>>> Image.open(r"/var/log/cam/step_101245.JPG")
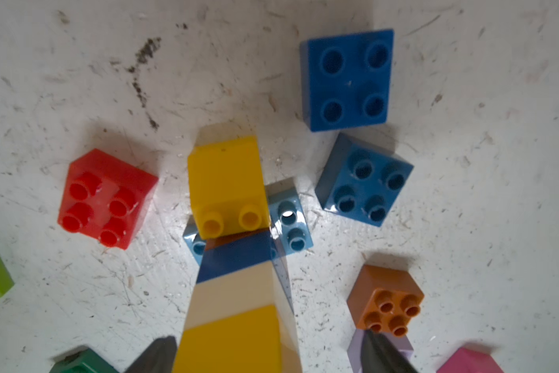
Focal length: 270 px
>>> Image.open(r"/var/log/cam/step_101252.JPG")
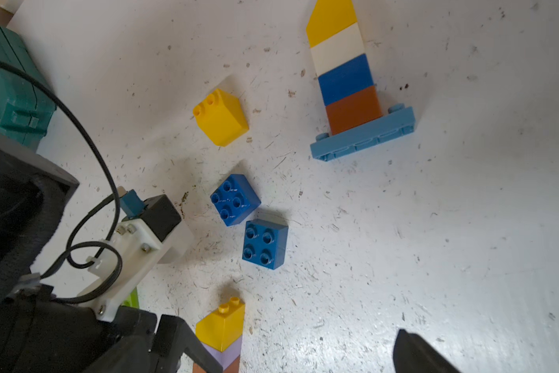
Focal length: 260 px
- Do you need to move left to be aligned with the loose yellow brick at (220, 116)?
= yes
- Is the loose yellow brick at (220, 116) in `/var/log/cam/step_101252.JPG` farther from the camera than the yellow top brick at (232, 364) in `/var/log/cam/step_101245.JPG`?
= yes
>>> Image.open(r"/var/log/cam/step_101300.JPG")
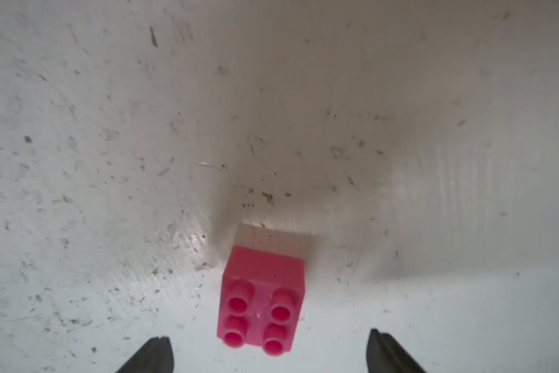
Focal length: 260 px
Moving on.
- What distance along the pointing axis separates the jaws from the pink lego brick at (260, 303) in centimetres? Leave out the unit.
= 1.4
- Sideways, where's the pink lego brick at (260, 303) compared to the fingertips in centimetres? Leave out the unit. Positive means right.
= -0.3
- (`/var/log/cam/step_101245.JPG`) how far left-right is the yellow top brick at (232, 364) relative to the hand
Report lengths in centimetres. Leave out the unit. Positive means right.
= -0.9
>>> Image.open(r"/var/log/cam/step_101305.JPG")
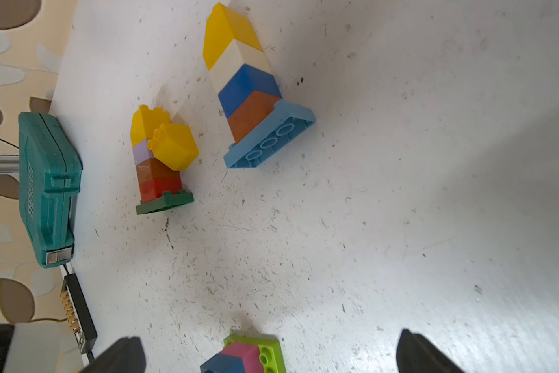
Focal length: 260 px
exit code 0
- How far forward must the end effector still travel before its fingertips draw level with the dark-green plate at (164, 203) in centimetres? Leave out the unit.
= 16.3
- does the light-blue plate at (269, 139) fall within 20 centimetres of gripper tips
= yes
